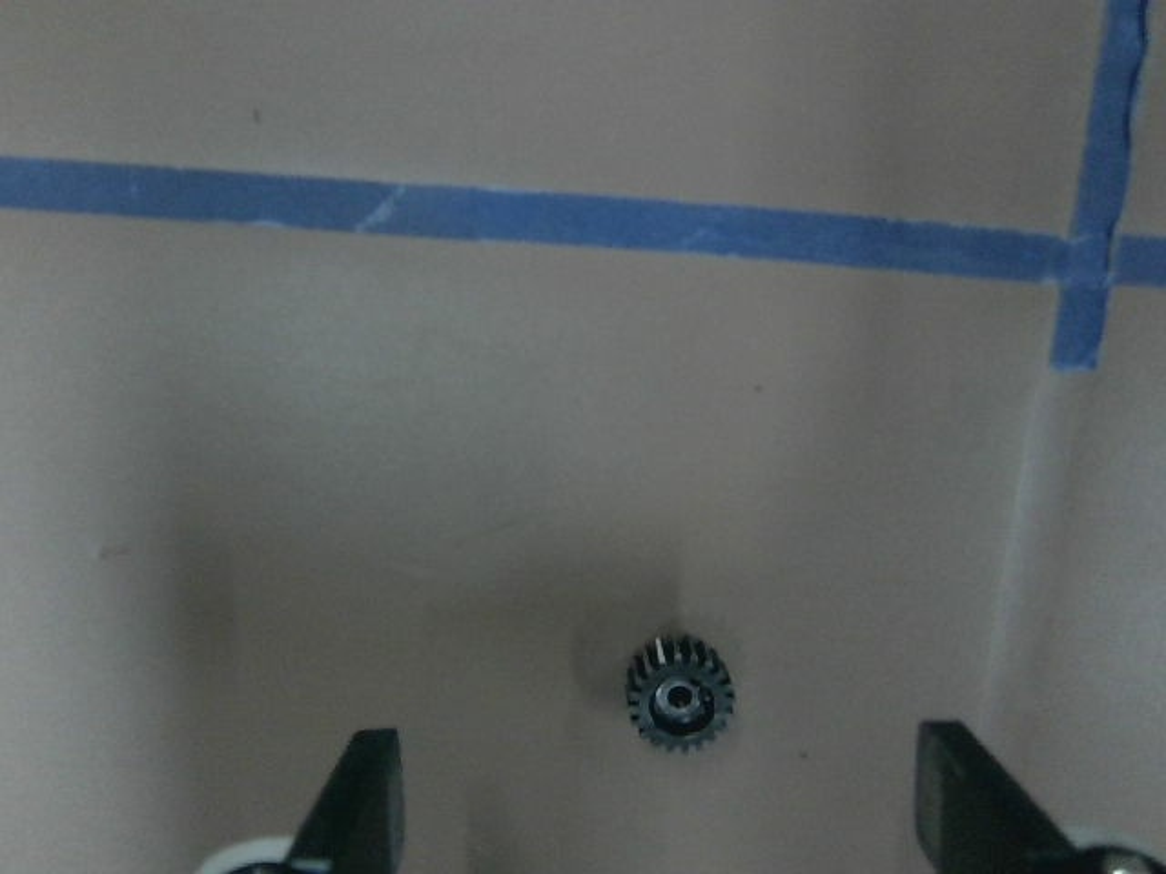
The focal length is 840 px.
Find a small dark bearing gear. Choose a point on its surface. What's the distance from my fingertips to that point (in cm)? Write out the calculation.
Where the fingertips would meet: pixel (653, 742), depth ≈ 16.0 cm
Small dark bearing gear: pixel (682, 696), depth ≈ 16.8 cm
Ahead = object depth - fingertip depth = 16.8 - 16.0 = 0.8 cm
Right of the fingertips ≈ 0.6 cm
Down from the fingertips ≈ -0.7 cm
Distance = √(ahead² + right² + down²) = √(0.8² + 0.6² + (-0.7)²) = 1.2 cm
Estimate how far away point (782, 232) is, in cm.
15.6
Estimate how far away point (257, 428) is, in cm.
16.1
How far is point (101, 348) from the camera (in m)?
0.158
